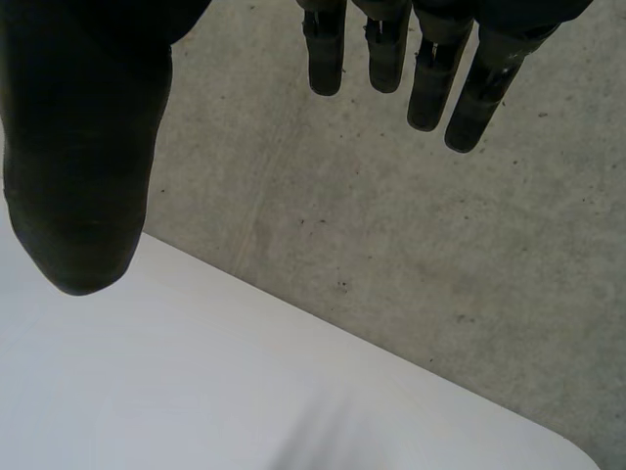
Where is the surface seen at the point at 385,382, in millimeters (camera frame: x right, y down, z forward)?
(116, 229, 584)

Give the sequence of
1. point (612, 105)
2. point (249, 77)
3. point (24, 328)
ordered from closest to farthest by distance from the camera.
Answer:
point (24, 328)
point (612, 105)
point (249, 77)

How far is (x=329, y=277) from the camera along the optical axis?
70.0 cm

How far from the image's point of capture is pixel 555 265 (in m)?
0.584

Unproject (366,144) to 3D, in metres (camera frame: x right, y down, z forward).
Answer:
(0.097, -0.150, 0.662)

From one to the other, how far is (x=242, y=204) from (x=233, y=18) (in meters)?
0.350

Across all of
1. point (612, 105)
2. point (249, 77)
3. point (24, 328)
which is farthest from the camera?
point (249, 77)

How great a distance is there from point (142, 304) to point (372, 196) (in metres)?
0.401

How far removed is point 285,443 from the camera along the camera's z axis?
41.9cm

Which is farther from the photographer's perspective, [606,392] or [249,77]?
[249,77]

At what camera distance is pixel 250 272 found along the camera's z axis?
749 millimetres

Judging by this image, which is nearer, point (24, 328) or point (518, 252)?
point (24, 328)

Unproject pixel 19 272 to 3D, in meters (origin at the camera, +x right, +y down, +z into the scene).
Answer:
(-0.390, 0.055, 0.512)

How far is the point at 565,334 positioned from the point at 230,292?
0.546 m

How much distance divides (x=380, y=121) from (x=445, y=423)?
0.474m

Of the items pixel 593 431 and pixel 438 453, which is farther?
pixel 593 431

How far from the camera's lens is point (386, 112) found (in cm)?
64.6

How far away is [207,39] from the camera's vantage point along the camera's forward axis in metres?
0.741

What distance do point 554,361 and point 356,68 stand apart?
22.48 inches

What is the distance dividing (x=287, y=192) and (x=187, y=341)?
0.322m

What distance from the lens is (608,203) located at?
556 mm

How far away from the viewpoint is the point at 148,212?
32.19 inches

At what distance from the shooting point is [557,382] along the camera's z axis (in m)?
0.595
